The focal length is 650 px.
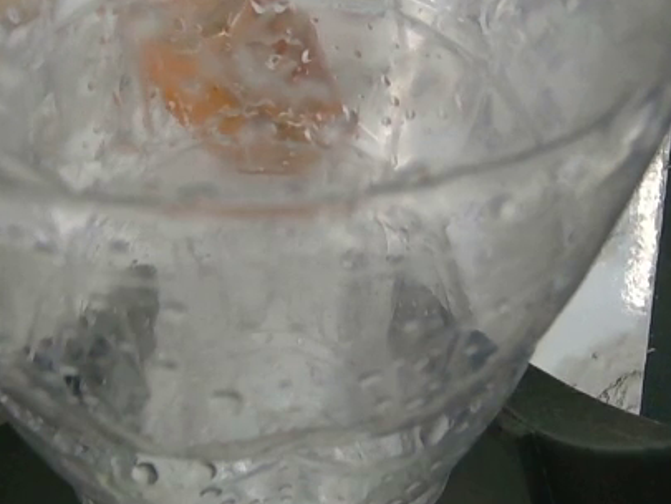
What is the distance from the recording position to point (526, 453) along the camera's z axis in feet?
0.217

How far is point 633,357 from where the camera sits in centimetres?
24.7

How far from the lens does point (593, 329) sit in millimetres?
251

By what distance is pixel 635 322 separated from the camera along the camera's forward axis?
249mm

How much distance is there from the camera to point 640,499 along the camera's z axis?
4.9 centimetres
